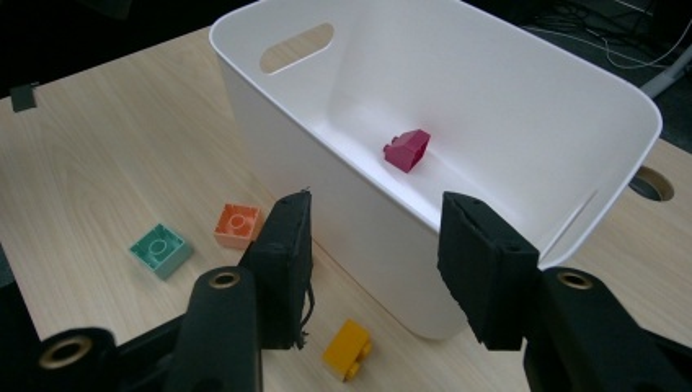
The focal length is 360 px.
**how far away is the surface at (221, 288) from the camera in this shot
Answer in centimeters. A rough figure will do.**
Maybe 6 centimeters.

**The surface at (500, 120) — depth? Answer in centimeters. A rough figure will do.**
30 centimeters or so.

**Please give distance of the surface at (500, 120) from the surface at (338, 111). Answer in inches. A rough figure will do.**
Looks like 7 inches.

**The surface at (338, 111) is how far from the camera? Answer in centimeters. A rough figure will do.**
Maybe 39 centimeters.

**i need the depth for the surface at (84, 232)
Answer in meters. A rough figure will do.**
It's roughly 0.31 meters from the lens.

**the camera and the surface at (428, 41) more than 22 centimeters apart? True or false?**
True

